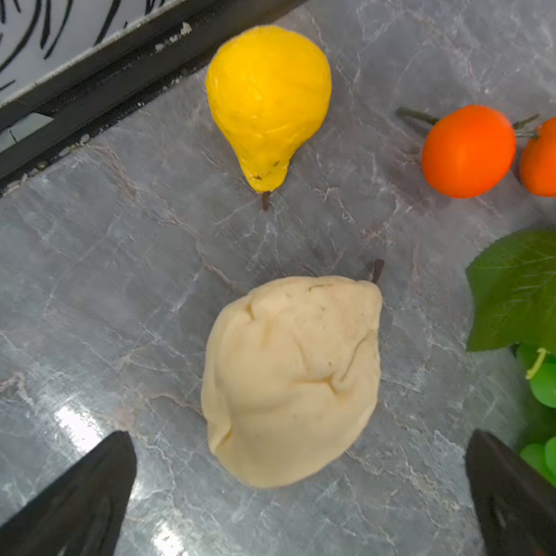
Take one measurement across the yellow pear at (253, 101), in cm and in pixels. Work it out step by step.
True span ≈ 4.7 cm
Opposite edges: (207, 70), (308, 138)
Span in pixels = √((308 − 207)² + (138 − 70)²) = 122 px
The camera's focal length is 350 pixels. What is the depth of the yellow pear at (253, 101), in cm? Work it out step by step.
Distance = focal length × true span ÷ span in pixels = 350 × 4.7 ÷ 122 = 13.5 cm
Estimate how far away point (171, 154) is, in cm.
17.1
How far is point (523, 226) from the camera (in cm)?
20.4
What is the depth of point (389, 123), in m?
0.20
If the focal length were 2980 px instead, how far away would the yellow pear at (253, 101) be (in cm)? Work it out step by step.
Distance = focal length × true span ÷ span in pixels = 2980 × 4.7 ÷ 122 = 114.8 cm
